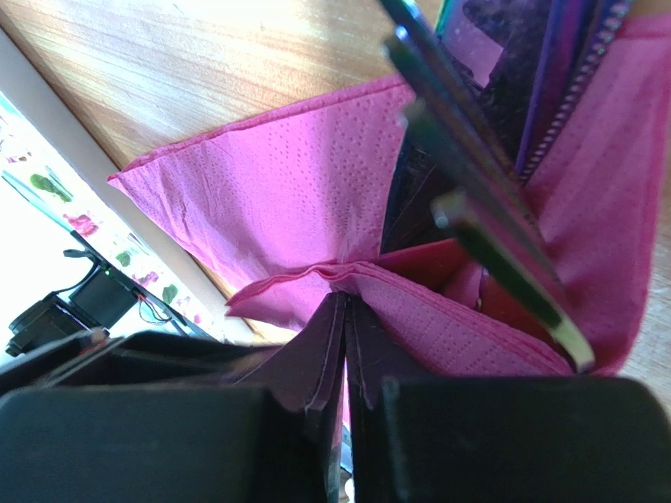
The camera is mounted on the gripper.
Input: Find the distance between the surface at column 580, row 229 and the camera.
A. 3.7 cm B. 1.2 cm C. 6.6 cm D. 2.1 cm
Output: C. 6.6 cm
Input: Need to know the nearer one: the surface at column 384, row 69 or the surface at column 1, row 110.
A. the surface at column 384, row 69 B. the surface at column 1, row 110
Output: A. the surface at column 384, row 69
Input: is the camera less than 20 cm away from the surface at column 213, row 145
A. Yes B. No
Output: A. Yes
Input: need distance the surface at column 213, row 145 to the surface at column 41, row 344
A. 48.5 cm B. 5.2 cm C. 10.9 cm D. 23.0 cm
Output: A. 48.5 cm
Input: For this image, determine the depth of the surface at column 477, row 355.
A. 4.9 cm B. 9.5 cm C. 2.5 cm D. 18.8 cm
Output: B. 9.5 cm
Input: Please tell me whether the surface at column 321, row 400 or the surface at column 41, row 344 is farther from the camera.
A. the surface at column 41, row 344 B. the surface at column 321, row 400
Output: A. the surface at column 41, row 344
